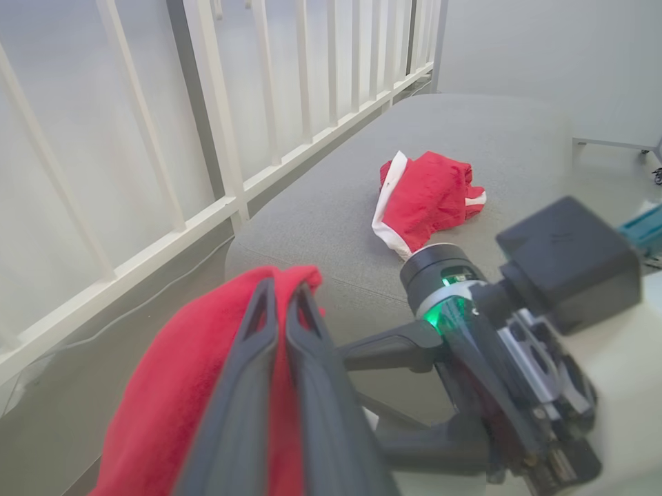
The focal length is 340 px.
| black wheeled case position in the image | Not in frame. |
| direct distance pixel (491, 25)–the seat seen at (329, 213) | 53.7in. |
